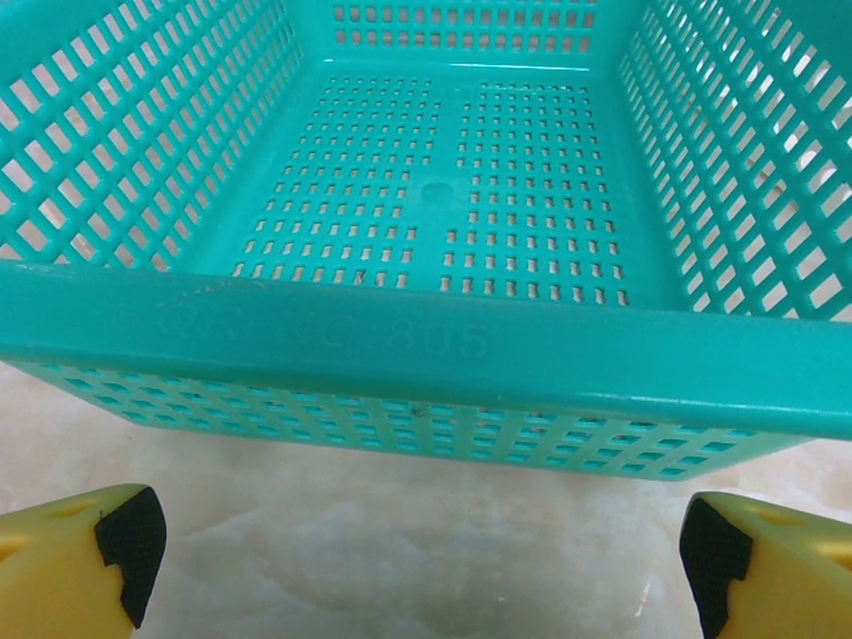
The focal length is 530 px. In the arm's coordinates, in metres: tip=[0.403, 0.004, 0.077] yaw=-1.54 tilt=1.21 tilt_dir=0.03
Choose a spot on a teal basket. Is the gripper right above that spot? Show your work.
Teal basket: at (400, 340)
Where the gripper would land: (421, 515)
Error right in the picture ~ -0.003 m
Error up in the picture ~ 0.007 m
Picture right, in the arm's axes = (cos(yaw), sin(yaw)) = (cos(-1.54), sin(-1.54)) = (0.031, -1.000)
Picture up, in the arm's axes = (-sin(yaw), cos(yaw)) = (1.000, 0.031)
Move = error right * picture right + error up * picture up = -0.003 * (0.031, -1.000) + 0.007 * (1.000, 0.031) = (0.007, 0.003) m
New position = tip + move = (0.403, 0.004) + (0.007, 0.003) = (0.410, 0.007) m
Length of the move = sqrt(0.007**2 + 0.003**2) = 0.008 m
Lined up (within 0.02 m)? 0.008 < 0.02, so yes
